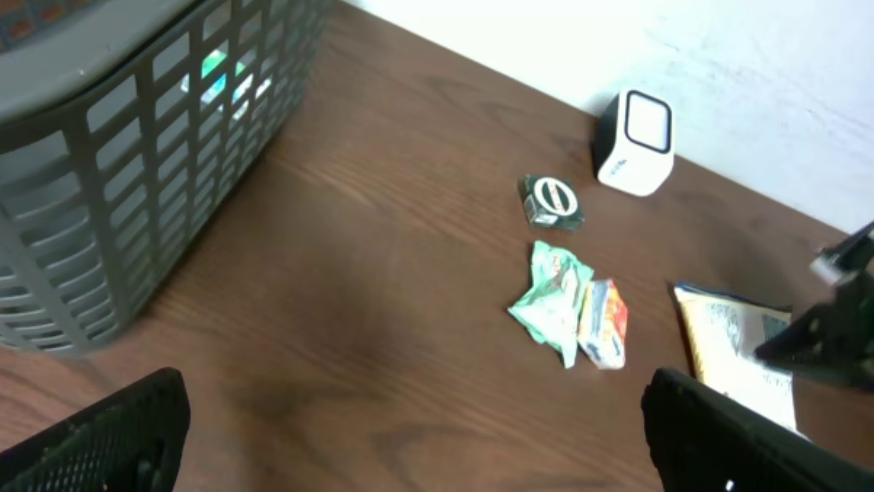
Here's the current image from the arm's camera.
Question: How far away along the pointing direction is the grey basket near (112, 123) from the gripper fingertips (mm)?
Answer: 108

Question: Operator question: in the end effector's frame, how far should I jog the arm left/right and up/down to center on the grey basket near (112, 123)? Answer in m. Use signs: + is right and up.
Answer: -0.114, 0.030

